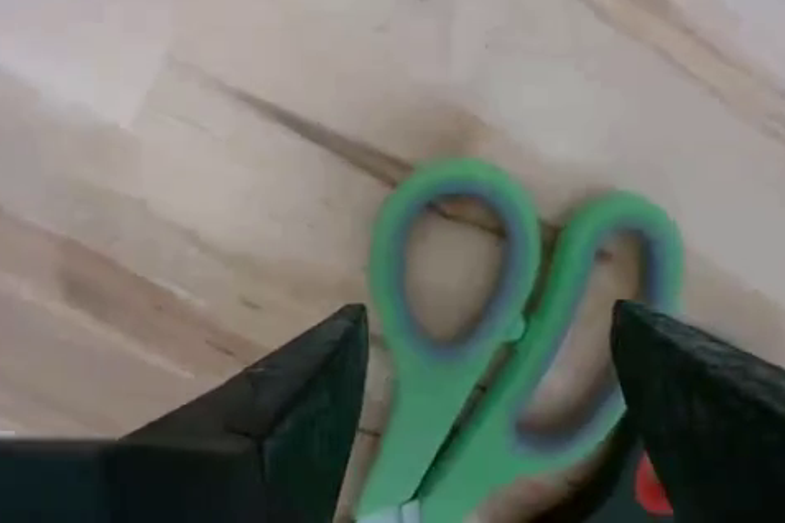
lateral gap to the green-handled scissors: left by 12 mm
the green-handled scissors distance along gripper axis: 8 mm
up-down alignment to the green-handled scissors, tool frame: down by 50 mm
